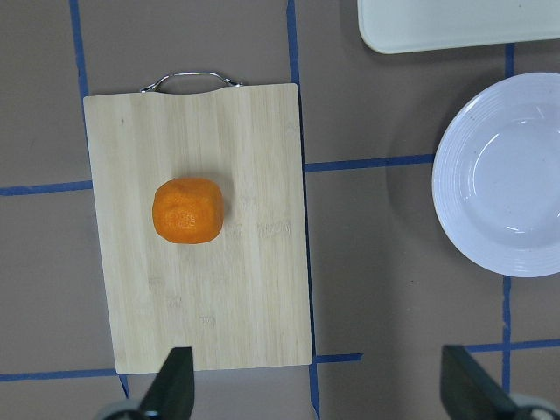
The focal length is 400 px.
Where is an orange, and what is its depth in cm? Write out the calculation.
Position in the image: (187, 210)
Endpoints: (152, 210), (223, 210)
Apparent size = 223 - 152 = 71 px
Physical size ≈ 7.3 cm
Depth = focal length * physical size / apparent size = 400 * 7.3 / 71 = 41.1 cm
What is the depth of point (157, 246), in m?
0.475
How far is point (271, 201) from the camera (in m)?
0.467
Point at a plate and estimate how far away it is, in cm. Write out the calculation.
Position in the image: (496, 164)
Endpoints: (496, 84), (496, 271)
Apparent size = 271 - 84 = 187 px
Physical size ≈ 20.6 cm
Depth = focal length * physical size / apparent size = 400 * 20.6 / 187 = 44.1 cm
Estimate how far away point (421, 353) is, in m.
0.502
